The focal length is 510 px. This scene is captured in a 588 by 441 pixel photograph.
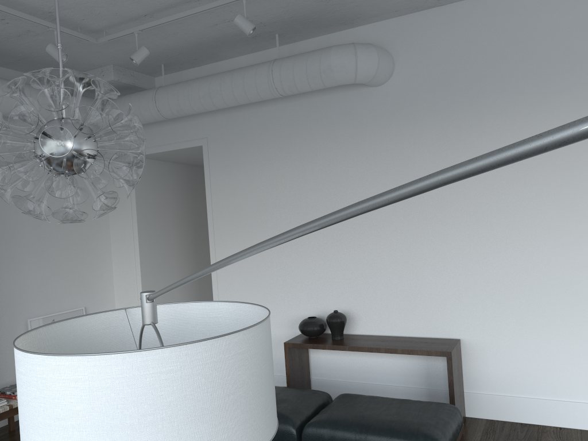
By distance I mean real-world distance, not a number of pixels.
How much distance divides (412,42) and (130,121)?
9.53 feet

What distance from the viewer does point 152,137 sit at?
5380 mm

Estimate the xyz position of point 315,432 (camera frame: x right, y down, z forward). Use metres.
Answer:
(0.12, 1.22, 2.94)

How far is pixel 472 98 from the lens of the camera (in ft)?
12.8

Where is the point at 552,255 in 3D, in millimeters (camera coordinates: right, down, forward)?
(1874, 256, 3688)

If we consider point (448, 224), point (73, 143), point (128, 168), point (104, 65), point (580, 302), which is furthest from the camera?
point (104, 65)

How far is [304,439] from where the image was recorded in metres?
2.96

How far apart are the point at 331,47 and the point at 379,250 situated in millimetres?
1689

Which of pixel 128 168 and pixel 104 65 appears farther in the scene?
pixel 104 65

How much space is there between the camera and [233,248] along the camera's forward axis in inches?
195

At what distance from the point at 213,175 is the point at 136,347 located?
4.02 m

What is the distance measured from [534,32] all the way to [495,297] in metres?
1.97

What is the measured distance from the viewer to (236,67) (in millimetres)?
4872

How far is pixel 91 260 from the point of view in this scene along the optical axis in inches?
215

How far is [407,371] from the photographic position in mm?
4203

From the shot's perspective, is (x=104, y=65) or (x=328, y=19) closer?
(x=328, y=19)

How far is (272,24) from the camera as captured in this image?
413cm

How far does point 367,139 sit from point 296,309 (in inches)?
65.1

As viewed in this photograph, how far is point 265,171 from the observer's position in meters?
4.76

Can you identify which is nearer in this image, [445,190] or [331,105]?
[445,190]

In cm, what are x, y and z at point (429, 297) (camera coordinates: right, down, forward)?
(109, 62, 410)

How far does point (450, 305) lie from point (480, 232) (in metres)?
0.62

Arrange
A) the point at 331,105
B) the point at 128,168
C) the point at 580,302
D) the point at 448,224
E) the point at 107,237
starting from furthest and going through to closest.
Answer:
the point at 107,237, the point at 331,105, the point at 448,224, the point at 580,302, the point at 128,168
